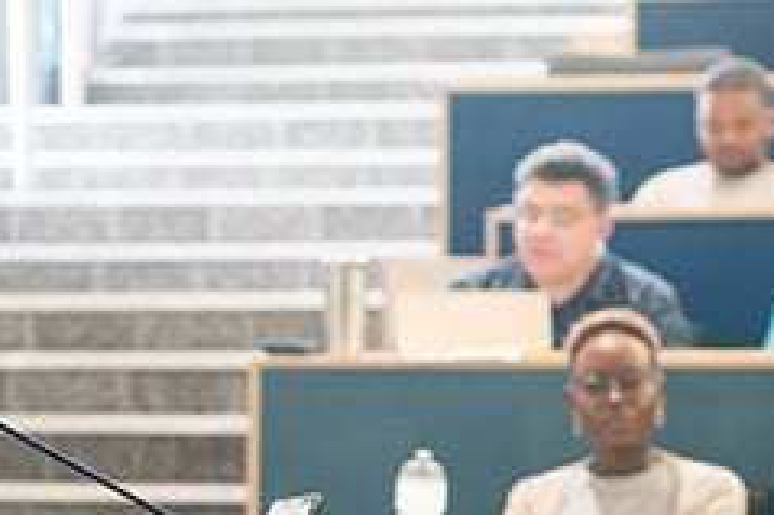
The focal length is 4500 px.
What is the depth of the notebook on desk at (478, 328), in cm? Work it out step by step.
Opposite edges: (385, 324), (551, 324)
Actual size ≈ 35.3 cm
Size in pixels = 551 - 385 = 166 px
Distance from the camera = focal length * actual size / size in pixels = 4500 * 35.3 / 166 = 956.9 cm
